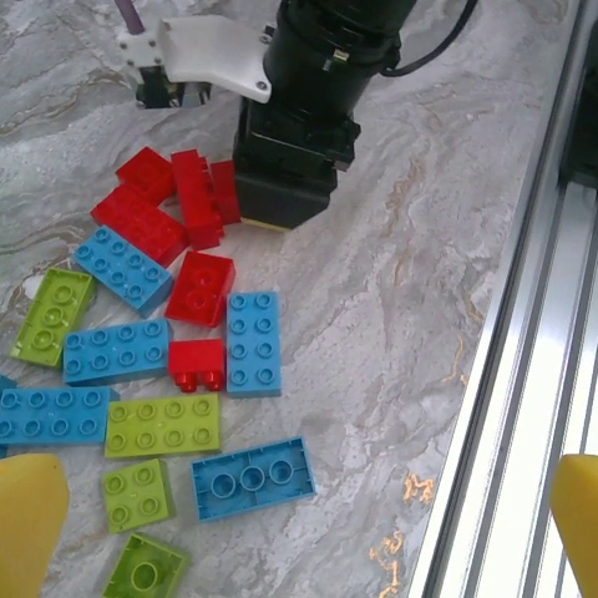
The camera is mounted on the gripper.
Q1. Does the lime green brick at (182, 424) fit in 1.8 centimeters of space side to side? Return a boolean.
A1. False

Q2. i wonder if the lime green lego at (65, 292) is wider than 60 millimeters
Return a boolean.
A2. False

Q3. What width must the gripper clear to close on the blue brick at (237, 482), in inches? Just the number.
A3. 1.2

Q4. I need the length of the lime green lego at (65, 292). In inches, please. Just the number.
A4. 2.6

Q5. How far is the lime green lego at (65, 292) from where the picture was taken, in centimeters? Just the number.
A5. 32.4

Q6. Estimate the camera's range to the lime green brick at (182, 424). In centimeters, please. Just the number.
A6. 27.8

